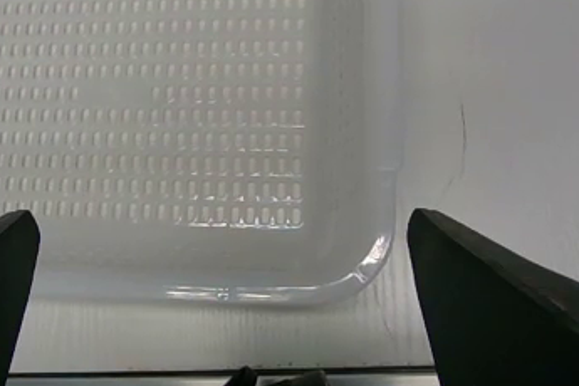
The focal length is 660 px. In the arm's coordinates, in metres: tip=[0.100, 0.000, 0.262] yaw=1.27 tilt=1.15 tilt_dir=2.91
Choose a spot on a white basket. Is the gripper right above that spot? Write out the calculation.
White basket: at (116, 26)
Where the gripper would land: (274, 278)
Offset right in the picture ≈ -0.115 m
Offset up in the picture ≈ 0.180 m
Picture right, in the arm's axes = (cos(yaw), sin(yaw)) = (cos(1.27), sin(1.27)) = (0.296, 0.955)
Picture up, in the arm's axes = (-sin(yaw), cos(yaw)) = (-0.955, 0.296)
Move = offset right * picture right + offset up * picture up = -0.115 * (0.296, 0.955) + 0.180 * (-0.955, 0.296) = (-0.206, -0.057) m
Goal = tip + move = (0.100, 0.000) + (-0.206, -0.057) = (-0.106, -0.057) m
Distance to move = sqrt((-0.206)^2 + (-0.057)^2) = 0.214 m
Lined up (within 0.02 m)? 0.214 >= 0.02, so no
